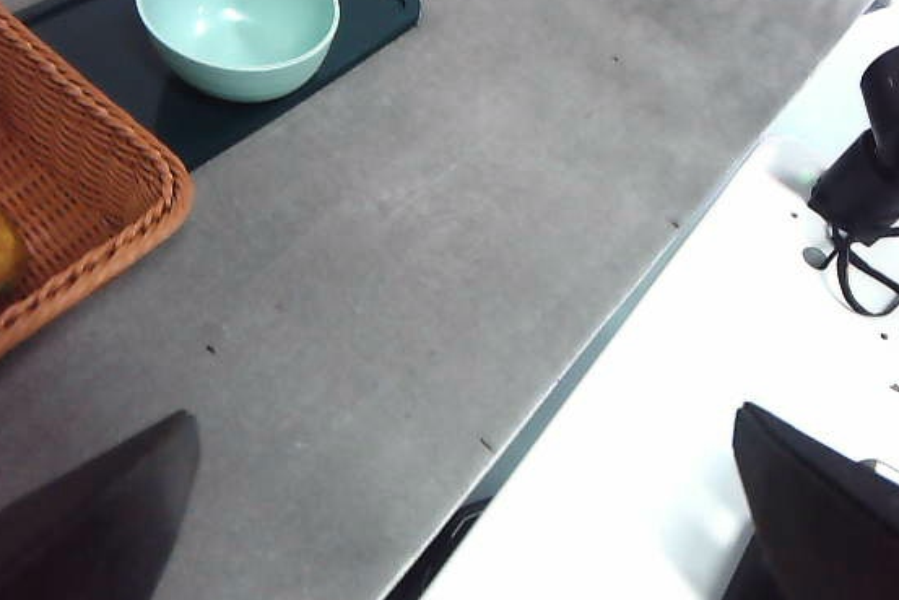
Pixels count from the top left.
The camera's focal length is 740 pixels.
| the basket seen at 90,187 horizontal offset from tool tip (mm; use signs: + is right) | -211 |
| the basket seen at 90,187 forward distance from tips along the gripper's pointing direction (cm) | 29.3 |
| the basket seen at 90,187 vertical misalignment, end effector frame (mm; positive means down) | 41 |
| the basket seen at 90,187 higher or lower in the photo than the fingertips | higher |
